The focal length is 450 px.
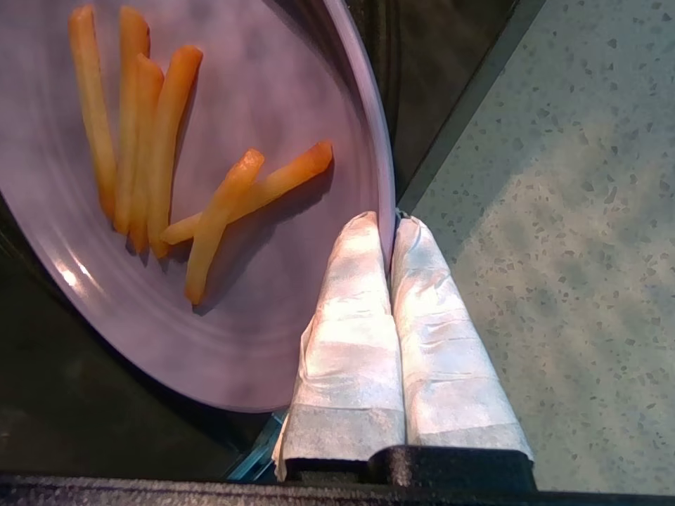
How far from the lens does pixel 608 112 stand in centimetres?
16.5

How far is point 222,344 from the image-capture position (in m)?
0.195

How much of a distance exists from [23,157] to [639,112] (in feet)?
0.828

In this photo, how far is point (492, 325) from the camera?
0.691 ft

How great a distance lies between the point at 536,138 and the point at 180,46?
0.139m

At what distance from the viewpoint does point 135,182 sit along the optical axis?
183 millimetres

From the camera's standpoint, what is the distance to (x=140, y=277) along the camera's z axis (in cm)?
20.8

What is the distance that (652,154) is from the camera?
16.3 cm

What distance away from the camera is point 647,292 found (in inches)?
6.95

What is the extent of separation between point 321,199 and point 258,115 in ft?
0.121

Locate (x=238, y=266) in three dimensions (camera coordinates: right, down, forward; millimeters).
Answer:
(-40, 5, 182)

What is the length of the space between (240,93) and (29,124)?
0.357 feet

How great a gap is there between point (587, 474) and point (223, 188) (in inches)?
8.30

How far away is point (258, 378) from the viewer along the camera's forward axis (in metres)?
0.182

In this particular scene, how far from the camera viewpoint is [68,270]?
21.1 cm

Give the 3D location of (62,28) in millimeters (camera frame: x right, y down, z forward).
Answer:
(-107, -87, 174)

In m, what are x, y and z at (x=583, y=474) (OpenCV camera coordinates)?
(0.117, 0.106, 0.212)

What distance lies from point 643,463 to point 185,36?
0.257m
